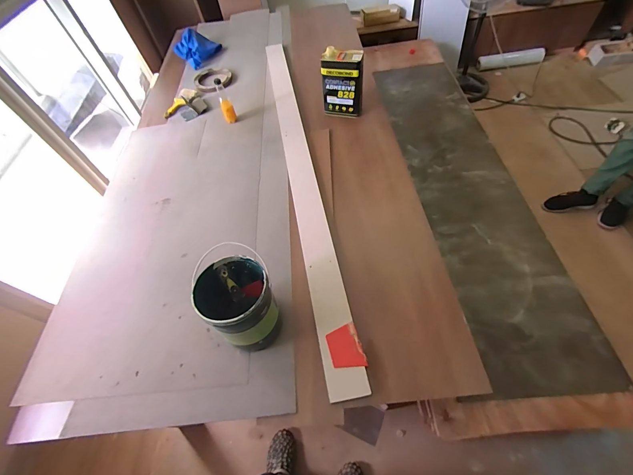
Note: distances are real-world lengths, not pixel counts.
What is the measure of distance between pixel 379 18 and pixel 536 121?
127.7cm

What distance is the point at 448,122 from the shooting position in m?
1.564

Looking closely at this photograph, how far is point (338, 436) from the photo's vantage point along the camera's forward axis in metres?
1.176

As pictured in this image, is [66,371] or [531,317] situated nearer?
[66,371]

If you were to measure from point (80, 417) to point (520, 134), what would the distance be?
98.60 inches

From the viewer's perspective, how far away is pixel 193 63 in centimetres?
165.5

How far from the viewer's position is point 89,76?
6.786 feet

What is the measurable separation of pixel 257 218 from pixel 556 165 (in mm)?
1730

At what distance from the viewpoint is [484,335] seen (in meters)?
1.011

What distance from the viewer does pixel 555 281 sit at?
106.1 centimetres

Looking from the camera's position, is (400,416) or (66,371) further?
(400,416)

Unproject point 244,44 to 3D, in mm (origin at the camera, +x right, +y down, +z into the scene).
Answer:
(-421, -1123, 1734)

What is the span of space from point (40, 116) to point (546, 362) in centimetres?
219.4

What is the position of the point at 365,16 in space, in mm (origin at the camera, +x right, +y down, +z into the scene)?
(353, -1583, 2135)

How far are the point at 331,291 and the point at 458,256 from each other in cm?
59.6

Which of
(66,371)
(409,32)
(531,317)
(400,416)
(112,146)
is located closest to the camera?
(66,371)

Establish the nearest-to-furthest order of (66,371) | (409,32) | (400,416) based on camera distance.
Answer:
(66,371)
(400,416)
(409,32)

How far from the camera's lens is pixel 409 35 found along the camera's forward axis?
7.047ft

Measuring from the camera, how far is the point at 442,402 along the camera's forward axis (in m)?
0.908

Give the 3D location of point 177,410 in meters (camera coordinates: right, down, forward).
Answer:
(-0.352, 0.437, 0.753)

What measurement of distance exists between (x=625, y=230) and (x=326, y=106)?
1.565 m

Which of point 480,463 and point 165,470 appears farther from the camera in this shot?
point 165,470

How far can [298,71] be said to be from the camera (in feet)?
5.147
